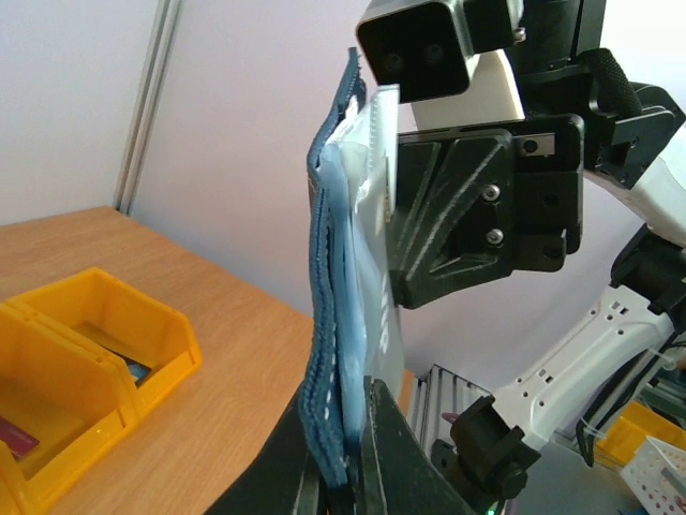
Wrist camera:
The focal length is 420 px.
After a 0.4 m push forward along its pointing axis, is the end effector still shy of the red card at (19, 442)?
No
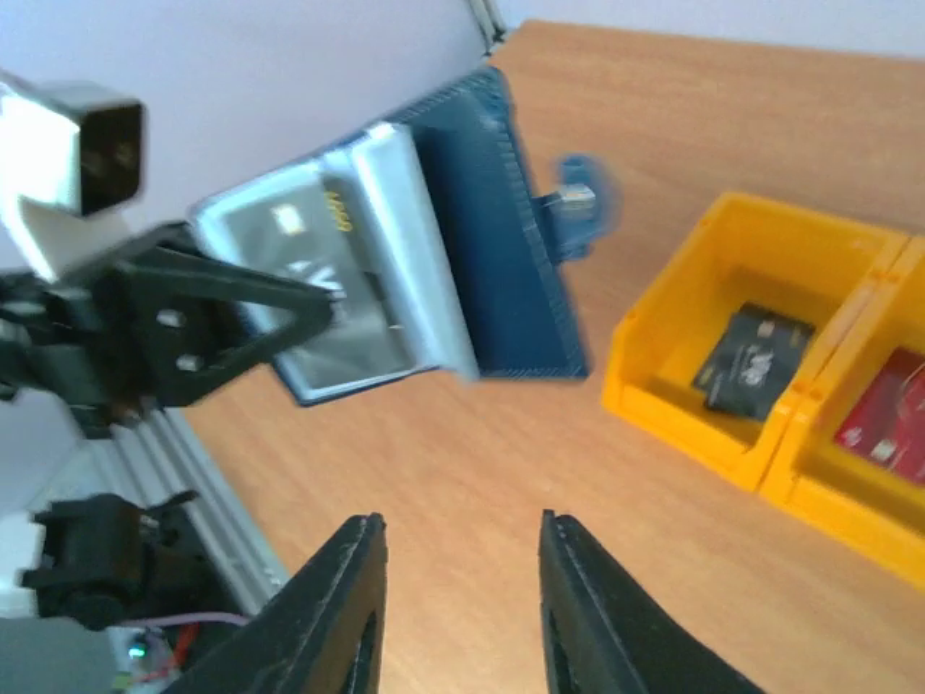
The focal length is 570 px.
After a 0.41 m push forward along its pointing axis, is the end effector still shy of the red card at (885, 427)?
No
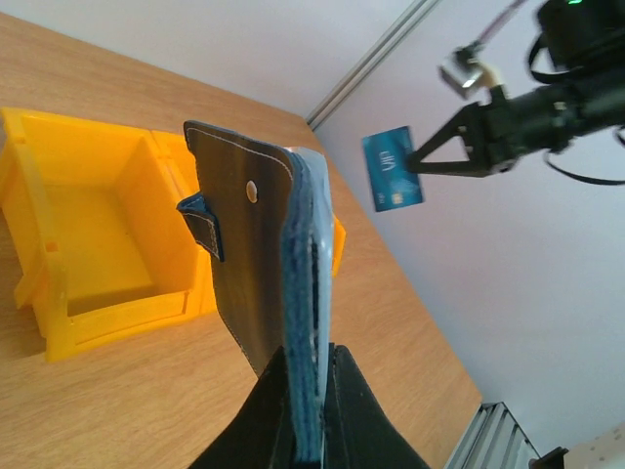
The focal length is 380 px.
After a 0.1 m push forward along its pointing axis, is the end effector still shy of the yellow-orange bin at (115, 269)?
Yes
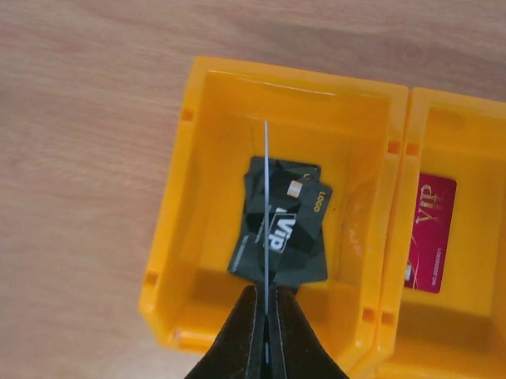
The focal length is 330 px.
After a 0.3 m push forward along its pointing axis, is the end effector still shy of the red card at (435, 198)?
No
